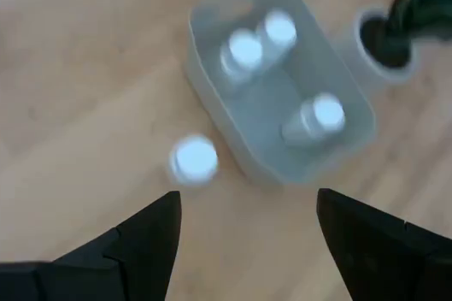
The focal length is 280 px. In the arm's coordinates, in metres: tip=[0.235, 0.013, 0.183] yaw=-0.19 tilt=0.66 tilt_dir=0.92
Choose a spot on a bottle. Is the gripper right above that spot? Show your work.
Bottle: pixel (194, 156)
Where the gripper would land: (172, 208)
Gap right in the picture ≈ 0.006 m
Gap up in the picture ≈ 0.041 m
Picture right, in the arm's axes = (cos(yaw), sin(yaw)) = (cos(-0.19), sin(-0.19)) = (0.982, -0.189)
Picture up, in the arm's axes = (-sin(yaw), cos(yaw)) = (0.189, 0.982)
Move = gap right · picture right + gap up · picture up = 0.006 · (0.982, -0.189) + 0.041 · (0.189, 0.982) = (0.014, 0.039) m
New position = tip + move = (0.235, 0.013) + (0.014, 0.039) = (0.249, 0.052) m
Length of the move = √(0.014² + 0.039²) = 0.041 m
Lined up (within 0.02 m)? 0.041 ≥ 0.02, so no
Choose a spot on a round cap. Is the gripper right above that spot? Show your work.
Round cap: pixel (245, 44)
Where the gripper would land: (172, 208)
Gap right in the picture ≈ 0.053 m
Gap up in the picture ≈ 0.154 m
Picture right, in the arm's axes = (cos(yaw), sin(yaw)) = (cos(-0.19), sin(-0.19)) = (0.982, -0.189)
Picture up, in the arm's axes = (-sin(yaw), cos(yaw)) = (0.189, 0.982)
Move = gap right · picture right + gap up · picture up = 0.053 · (0.982, -0.189) + 0.154 · (0.189, 0.982) = (0.081, 0.141) m
New position = tip + move = (0.235, 0.013) + (0.081, 0.141) = (0.316, 0.154) m
Length of the move = √(0.081² + 0.141²) = 0.163 m
Lined up (within 0.02 m)? 0.163 ≥ 0.02, so no
